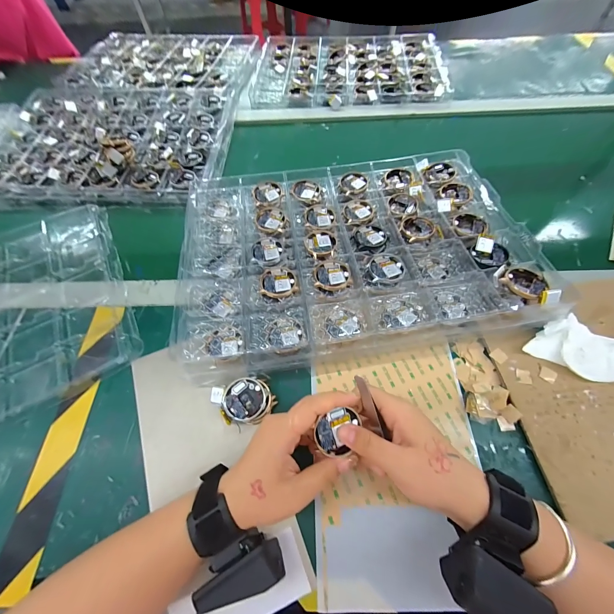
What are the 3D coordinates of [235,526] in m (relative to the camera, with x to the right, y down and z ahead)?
(-0.057, 0.176, 0.221)

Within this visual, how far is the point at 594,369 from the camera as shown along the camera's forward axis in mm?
299

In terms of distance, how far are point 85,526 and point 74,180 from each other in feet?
1.704

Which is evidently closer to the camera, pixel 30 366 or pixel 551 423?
pixel 551 423

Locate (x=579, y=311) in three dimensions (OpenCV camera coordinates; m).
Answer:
(0.349, 0.006, 0.353)

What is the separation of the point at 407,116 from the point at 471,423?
0.607 m

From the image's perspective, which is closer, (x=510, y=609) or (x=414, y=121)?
(x=510, y=609)

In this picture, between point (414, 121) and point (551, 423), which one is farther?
point (414, 121)

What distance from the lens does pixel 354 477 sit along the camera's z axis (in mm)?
278

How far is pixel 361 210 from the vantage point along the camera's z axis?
40.8 centimetres

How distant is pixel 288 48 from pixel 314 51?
0.232 feet

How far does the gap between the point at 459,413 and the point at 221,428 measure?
0.871 ft

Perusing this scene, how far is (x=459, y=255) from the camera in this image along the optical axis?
0.358 m

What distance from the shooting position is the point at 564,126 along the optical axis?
0.549 metres

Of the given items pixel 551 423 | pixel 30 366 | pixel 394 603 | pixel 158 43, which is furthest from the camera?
pixel 158 43

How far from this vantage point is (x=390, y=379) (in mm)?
323

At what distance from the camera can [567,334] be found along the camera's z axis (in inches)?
12.38

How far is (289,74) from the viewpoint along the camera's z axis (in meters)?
0.654

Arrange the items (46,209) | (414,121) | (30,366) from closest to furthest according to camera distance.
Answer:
(30,366) → (46,209) → (414,121)

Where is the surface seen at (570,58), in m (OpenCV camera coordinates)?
(0.644, -0.607, 0.673)

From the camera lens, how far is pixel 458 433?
293 millimetres

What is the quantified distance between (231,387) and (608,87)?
39.63 inches

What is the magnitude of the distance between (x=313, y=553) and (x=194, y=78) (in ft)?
2.956
